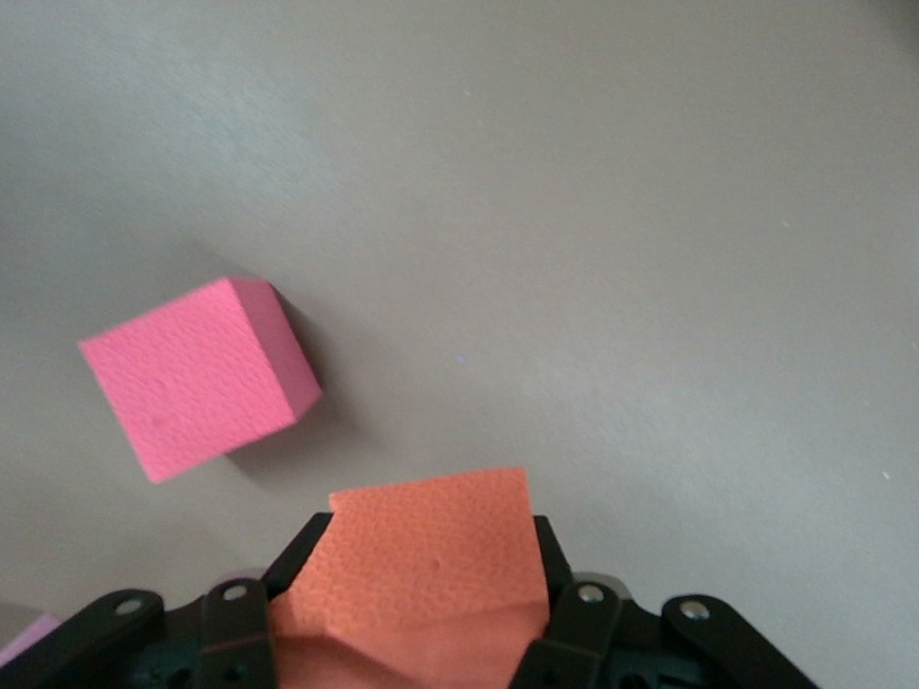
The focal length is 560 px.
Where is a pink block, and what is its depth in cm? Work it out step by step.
Location: (206, 373)
Edge pixels: (117, 414), (293, 334)
Size in the image = √((293 - 117)² + (414 - 334)²) = 193 px
Real size ≈ 7.8 cm
Distance from the camera = focal length × real size / size in the image = 560 × 7.8 / 193 = 22.6 cm
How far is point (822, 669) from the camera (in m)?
0.310
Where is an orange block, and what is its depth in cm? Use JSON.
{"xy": [420, 584], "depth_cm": 11.1}
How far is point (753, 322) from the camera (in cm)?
28.7
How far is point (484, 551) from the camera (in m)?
0.119
